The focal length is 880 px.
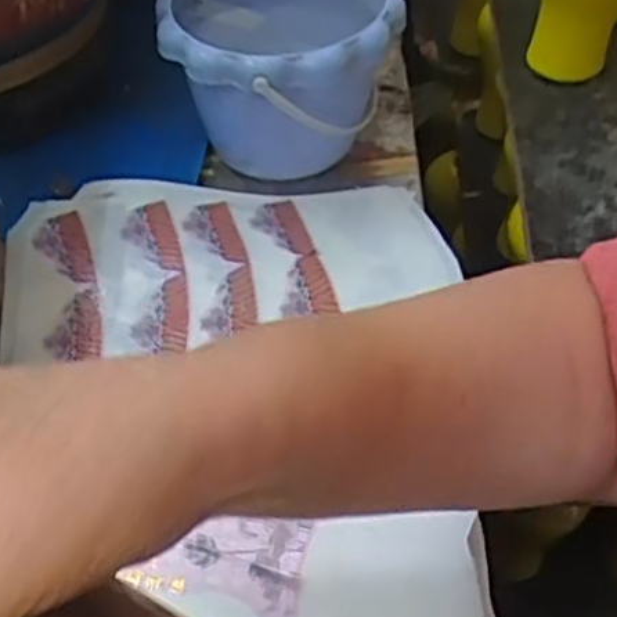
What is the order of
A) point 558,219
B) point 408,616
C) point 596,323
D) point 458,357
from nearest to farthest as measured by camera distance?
point 458,357
point 596,323
point 408,616
point 558,219

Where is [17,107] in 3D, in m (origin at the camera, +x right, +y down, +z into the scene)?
(-0.207, -0.143, 0.625)

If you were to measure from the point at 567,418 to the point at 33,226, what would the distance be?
0.39 m

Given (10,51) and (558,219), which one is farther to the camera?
(558,219)

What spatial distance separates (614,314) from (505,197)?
868mm

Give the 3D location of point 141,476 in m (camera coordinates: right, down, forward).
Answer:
(-0.037, 0.037, 0.191)

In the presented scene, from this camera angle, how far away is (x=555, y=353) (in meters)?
0.32

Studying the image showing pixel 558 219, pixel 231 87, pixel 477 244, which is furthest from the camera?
pixel 477 244

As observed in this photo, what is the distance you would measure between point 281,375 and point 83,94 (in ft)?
1.70

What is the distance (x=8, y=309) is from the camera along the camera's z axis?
54.8 centimetres

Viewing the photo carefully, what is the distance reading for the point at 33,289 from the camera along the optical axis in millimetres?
556

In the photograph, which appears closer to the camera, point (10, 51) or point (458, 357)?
point (458, 357)

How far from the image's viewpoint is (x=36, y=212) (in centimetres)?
58.7

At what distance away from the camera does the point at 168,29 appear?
563 millimetres

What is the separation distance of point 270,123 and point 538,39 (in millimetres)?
470

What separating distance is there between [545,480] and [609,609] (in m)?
0.76

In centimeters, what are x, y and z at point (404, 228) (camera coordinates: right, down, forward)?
(6.5, -5.4, 60.5)

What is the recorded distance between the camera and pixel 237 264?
56.7cm

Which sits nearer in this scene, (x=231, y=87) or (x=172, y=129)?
(x=231, y=87)

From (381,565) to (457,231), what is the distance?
858 millimetres

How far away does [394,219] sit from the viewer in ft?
2.00

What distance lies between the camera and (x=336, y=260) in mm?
586

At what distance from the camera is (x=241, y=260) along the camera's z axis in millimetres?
569
